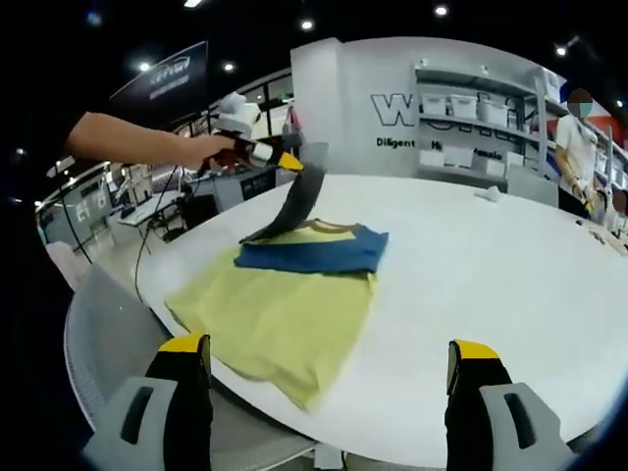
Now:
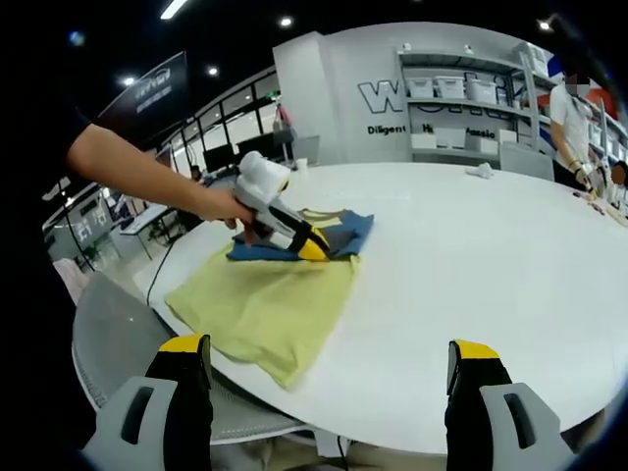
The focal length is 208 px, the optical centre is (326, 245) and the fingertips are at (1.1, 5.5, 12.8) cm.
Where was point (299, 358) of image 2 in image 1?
[320, 380]
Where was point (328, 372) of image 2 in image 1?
[347, 393]
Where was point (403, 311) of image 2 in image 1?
[421, 334]
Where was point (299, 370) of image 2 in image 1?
[320, 393]
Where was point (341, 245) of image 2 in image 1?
[357, 261]
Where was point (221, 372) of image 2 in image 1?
[232, 390]
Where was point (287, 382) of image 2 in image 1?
[308, 404]
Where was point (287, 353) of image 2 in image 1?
[306, 374]
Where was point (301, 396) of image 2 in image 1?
[320, 418]
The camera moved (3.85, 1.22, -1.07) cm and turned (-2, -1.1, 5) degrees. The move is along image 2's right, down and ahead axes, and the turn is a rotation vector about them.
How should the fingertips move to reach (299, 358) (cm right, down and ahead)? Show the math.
In image 1: (320, 380)
Lens distortion: too large to triangulate
Depth by eye ≈ 20.6 cm
Right of the camera ≈ -3.0 cm
Down from the camera ≈ 12.6 cm
Offset = (right, down, depth) - fingertips = (-3.0, 12.6, 20.6) - (1.1, 5.5, 12.8) = (-4.1, 7.1, 7.8) cm
Between the fingers? no
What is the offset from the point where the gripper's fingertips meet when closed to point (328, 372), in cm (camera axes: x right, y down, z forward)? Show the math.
In image 1: (347, 393)
Lens distortion: too large to triangulate
Depth by eye ≈ 19.3 cm
Right of the camera ≈ 0.2 cm
Down from the camera ≈ 13.6 cm
Offset = (right, down, depth) - fingertips = (0.2, 13.6, 19.3) - (1.1, 5.5, 12.8) = (-0.9, 8.1, 6.5) cm
Between the fingers? no
